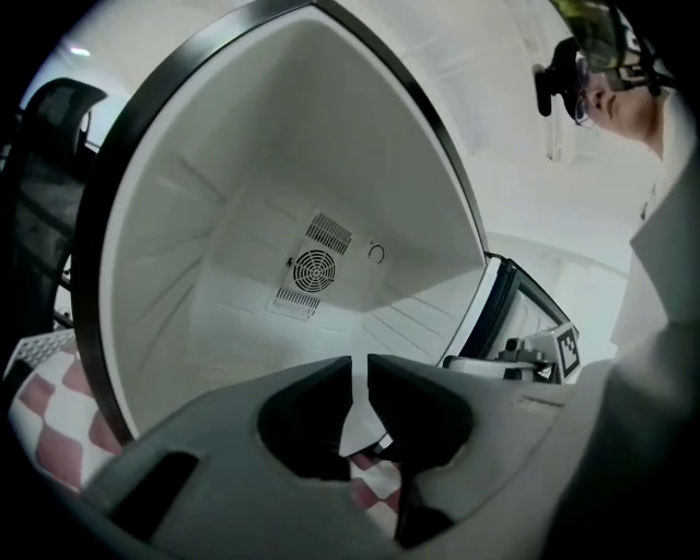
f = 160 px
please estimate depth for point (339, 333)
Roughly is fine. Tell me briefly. 40 centimetres.
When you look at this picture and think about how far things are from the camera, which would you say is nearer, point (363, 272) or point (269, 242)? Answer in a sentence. Point (269, 242) is the nearer one.
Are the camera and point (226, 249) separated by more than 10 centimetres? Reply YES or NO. YES
